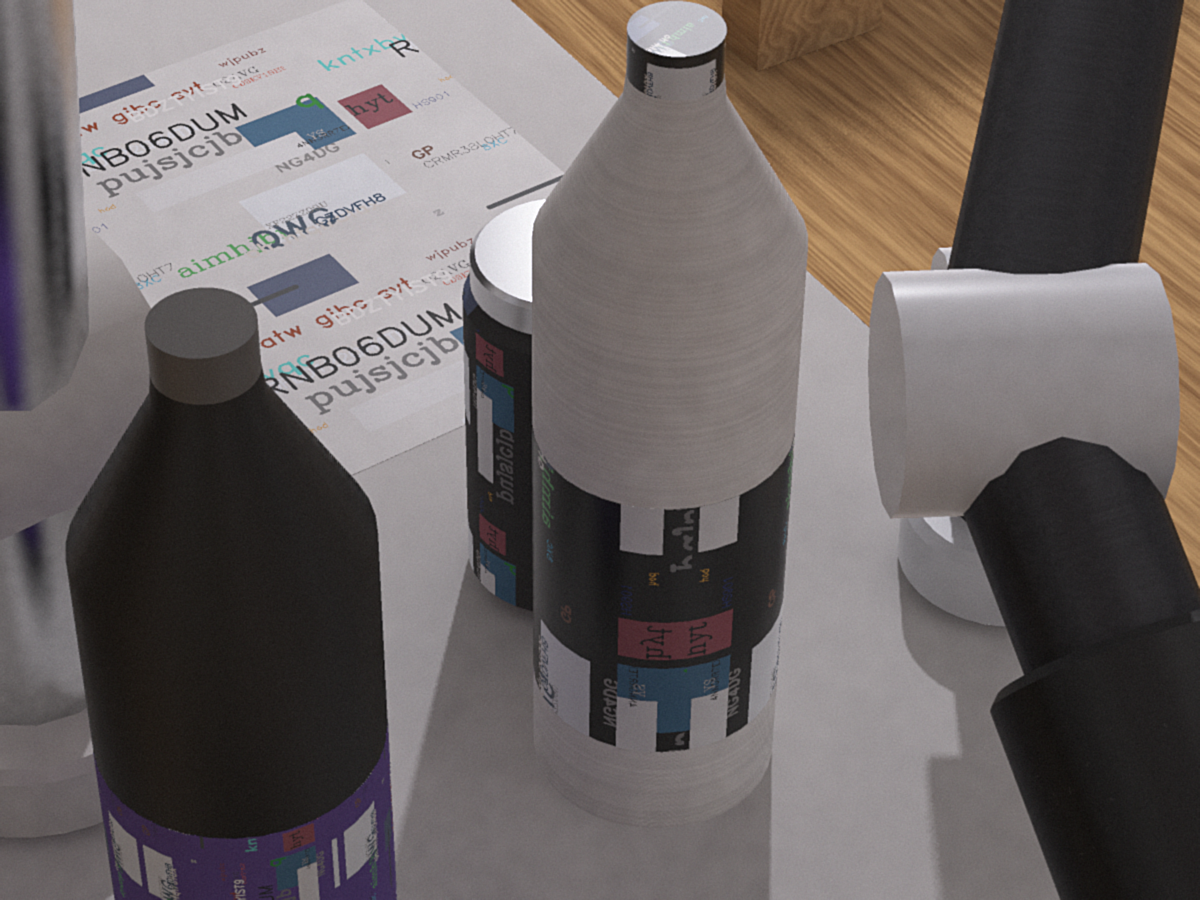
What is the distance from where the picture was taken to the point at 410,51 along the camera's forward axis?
1.452 metres

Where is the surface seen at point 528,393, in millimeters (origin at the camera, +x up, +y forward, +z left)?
(20, 1087, 26)

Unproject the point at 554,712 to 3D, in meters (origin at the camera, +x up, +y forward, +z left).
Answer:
(-0.093, 1.073, 0.016)

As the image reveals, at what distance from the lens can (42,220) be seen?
92.4cm

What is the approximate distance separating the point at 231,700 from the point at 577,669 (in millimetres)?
229

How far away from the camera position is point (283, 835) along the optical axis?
87.9cm

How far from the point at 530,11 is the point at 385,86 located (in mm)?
1366

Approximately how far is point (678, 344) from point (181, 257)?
0.448m

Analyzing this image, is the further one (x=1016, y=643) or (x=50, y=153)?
(x=50, y=153)

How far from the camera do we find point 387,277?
1.321 metres

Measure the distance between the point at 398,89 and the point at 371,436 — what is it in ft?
0.814

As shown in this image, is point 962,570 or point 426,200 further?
point 426,200

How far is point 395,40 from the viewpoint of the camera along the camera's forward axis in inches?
57.44

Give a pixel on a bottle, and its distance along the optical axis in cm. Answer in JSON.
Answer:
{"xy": [663, 441], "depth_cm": 96.3}

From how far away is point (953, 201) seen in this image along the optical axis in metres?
2.566

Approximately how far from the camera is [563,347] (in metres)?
0.958

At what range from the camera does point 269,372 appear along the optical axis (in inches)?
50.08
